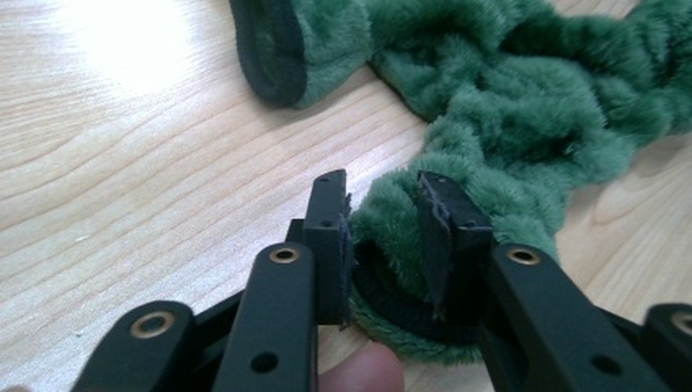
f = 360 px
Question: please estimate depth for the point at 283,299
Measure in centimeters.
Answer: 6.0

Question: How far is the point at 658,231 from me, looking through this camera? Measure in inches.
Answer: 5.6

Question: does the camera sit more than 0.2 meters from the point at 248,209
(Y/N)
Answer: N

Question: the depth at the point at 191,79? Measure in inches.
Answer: 5.2

